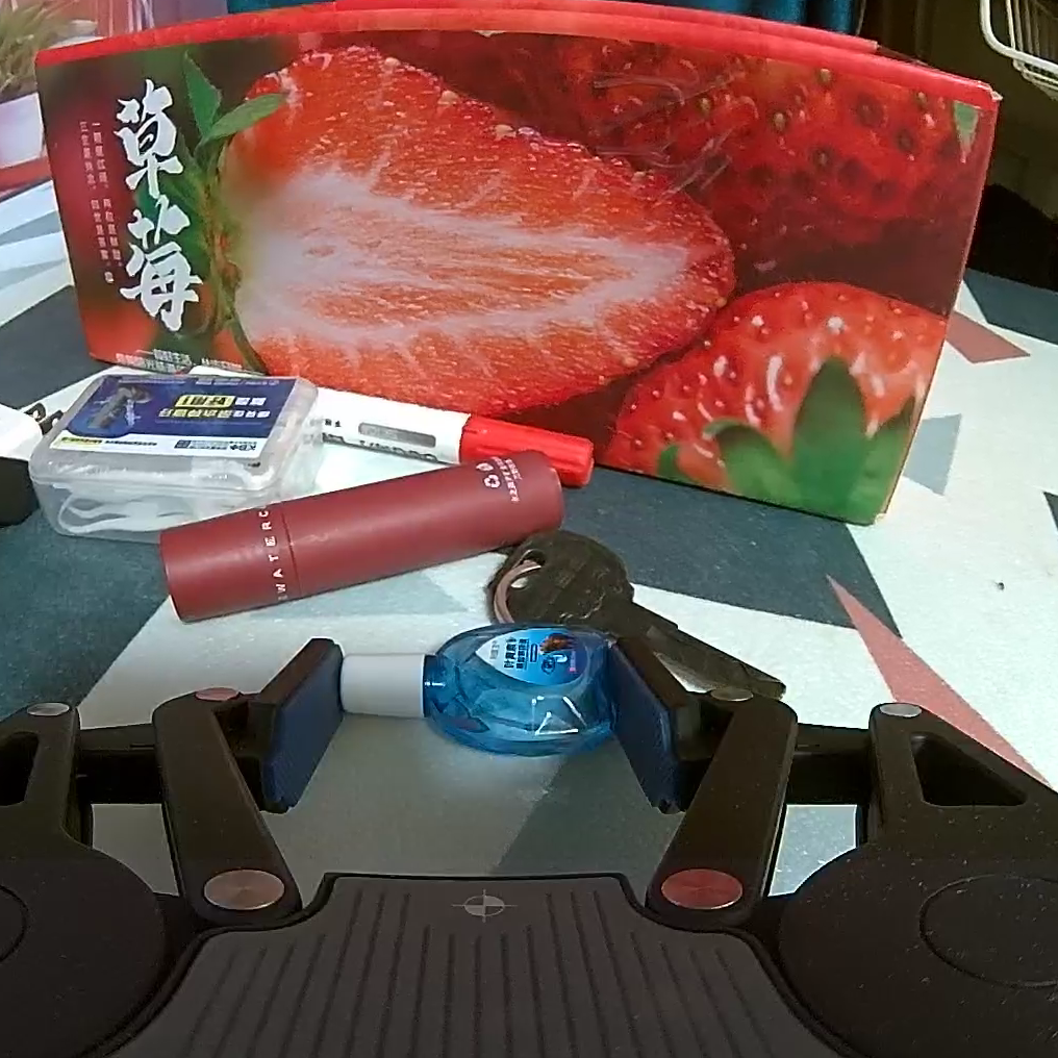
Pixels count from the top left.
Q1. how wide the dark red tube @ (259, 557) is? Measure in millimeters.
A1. 22 millimeters

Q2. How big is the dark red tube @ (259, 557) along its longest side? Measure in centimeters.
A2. 10 centimeters

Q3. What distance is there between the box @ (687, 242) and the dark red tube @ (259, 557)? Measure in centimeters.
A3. 13 centimeters

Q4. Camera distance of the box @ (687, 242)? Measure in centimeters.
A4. 18 centimeters

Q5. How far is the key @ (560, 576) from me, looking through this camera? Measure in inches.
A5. 7 inches

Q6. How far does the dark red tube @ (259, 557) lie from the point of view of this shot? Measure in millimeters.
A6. 174 millimeters

